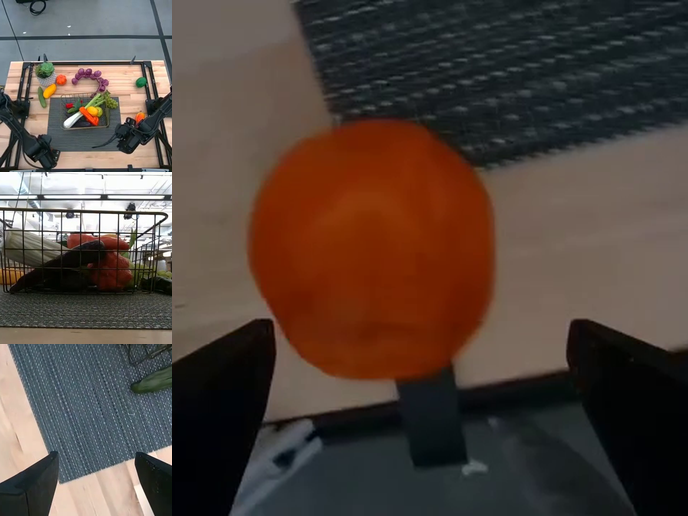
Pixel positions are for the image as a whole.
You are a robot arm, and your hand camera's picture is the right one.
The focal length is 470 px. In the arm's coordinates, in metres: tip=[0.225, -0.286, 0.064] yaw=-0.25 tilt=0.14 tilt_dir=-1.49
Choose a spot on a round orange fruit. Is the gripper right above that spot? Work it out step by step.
Round orange fruit: at (370, 247)
Going straight down, the gripper lands at: (423, 323)
Error right in the image ≈ -0.013 m
Error up in the image ≈ 0.022 m
Image right, in the arm's axes = (cos(yaw), sin(yaw)) = (cos(-0.25), sin(-0.25)) = (0.969, -0.247)
Image up, in the arm's axes = (-sin(yaw), cos(yaw)) = (0.247, 0.969)
Move = error right × image right + error up × image up = -0.013 × (0.969, -0.247) + 0.022 × (0.247, 0.969) = (-0.007, 0.025) m
Goal = tip + move = (0.225, -0.286) + (-0.007, 0.025) = (0.218, -0.261) m
Distance to move = √((-0.007)² + 0.025²) = 0.026 m
Lined up (within 0.02 m)? 0.026 ≥ 0.02, so no
